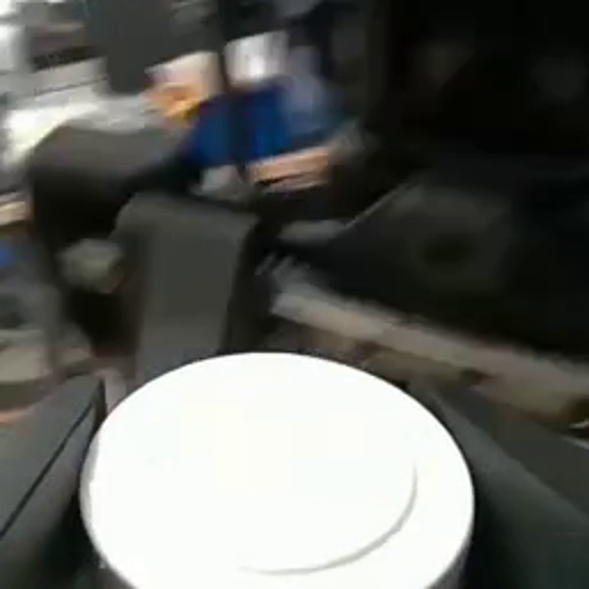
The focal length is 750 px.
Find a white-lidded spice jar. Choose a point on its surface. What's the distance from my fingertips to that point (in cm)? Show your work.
Where the fingertips would meet: at (256, 421), depth ≈ 11.0 cm
White-lidded spice jar: at (276, 498), depth ≈ 7.9 cm
Ahead = object depth - fingertip depth = 7.9 - 11.0 = -3.1 cm
Right of the fingertips ≈ -0.1 cm
Down from the fingertips ≈ 0.3 cm
Total distance = √(ahead² + right² + down²) = √((-3.1)² + (-0.1)² + 0.3²) = 3.1 cm
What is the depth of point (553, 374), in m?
0.142
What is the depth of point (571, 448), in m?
0.080
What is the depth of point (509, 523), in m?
0.079
